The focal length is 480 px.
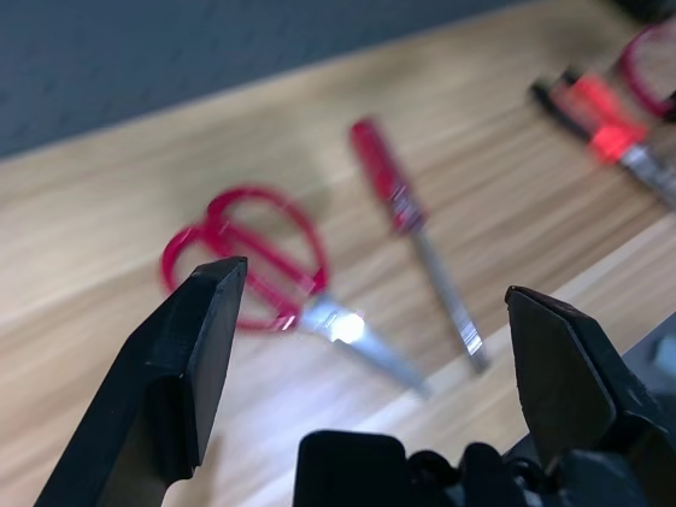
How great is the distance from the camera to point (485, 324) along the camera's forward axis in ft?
0.847

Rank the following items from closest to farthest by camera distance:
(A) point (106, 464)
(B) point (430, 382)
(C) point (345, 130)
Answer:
(A) point (106, 464) → (B) point (430, 382) → (C) point (345, 130)

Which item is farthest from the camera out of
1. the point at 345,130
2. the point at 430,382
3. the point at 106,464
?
the point at 345,130

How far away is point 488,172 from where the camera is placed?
1.025ft

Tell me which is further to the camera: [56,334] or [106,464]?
[56,334]

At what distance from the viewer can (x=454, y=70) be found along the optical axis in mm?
361

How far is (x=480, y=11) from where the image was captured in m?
0.426

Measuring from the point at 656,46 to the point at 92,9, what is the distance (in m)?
0.408

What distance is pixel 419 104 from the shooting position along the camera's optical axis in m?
0.344

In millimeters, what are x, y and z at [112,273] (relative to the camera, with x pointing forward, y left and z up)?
(265, 125, -11)

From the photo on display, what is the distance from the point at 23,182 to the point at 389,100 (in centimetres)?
24.2

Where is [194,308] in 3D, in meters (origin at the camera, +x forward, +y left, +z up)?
(0.096, 0.029, -0.011)

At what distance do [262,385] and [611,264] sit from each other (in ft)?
0.701

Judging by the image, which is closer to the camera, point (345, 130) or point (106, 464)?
point (106, 464)

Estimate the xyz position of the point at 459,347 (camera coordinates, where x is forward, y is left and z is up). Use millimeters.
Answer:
(251, -65, -50)

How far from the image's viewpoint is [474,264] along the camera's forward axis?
277mm

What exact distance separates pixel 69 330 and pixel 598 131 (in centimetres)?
35.5

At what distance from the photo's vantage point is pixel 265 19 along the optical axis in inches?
12.20

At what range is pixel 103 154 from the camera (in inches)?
11.84

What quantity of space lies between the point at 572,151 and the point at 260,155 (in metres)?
0.212

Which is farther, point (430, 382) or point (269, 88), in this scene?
point (269, 88)

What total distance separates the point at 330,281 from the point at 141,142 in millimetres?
156

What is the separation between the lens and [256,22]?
0.307 metres
